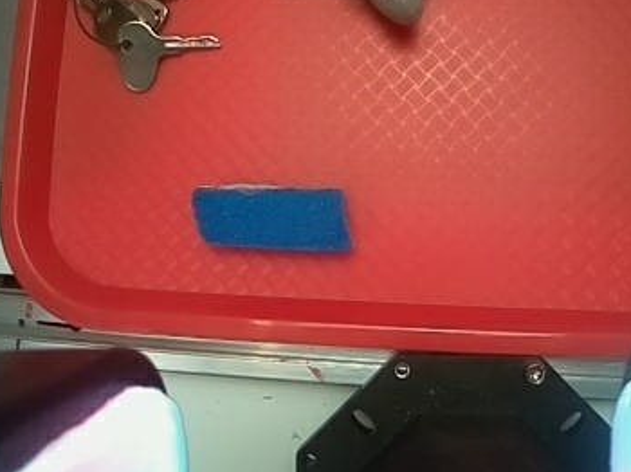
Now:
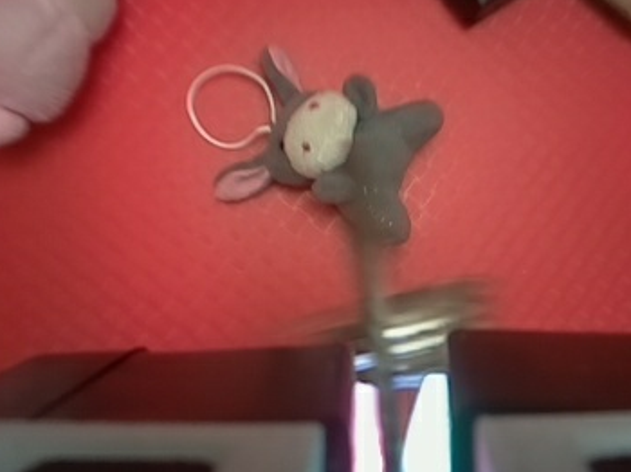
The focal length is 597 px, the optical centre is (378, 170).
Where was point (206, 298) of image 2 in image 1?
[252, 63]
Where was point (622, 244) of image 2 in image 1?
[628, 81]
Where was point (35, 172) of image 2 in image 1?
out of view
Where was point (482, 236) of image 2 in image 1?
[494, 51]
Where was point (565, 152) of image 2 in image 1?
out of view
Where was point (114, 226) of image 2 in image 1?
out of view
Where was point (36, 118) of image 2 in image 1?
out of view
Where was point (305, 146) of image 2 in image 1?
out of view
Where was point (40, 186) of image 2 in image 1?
out of view
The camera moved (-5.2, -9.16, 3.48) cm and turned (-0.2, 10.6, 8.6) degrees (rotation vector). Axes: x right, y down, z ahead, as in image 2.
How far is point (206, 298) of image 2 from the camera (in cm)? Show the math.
In image 1: (252, 63)
Lens distortion: small
With the camera's turn undone = (252, 63) rotated by (0.2, -10.6, -8.6) degrees = (115, 84)
Disparity in y = 84 - 298 = -214 px
Pixels from centre = 84 - 170 = -86 px
Depth = (focal length × move down - pixels from centre × move ahead) / disparity = (597 × (-9.16) - (-86) × 3.48) / (-214) = (-5468.52 - (-299.28)) / (-214) = -5169.24 / (-214) = 24.2 cm
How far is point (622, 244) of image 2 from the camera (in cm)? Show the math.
In image 1: (628, 81)
Lens distortion: small
With the camera's turn undone = (628, 81) rotated by (0.2, -10.6, -8.6) degrees = (492, 57)
Disparity in y = 57 - 244 = -187 px
Pixels from centre = 57 - 170 = -113 px
Depth = (focal length × move down - pixels from centre × move ahead) / disparity = (597 × (-9.16) - (-113) × 3.48) / (-187) = (-5468.52 - (-393.24)) / (-187) = -5075.28 / (-187) = 27.1 cm
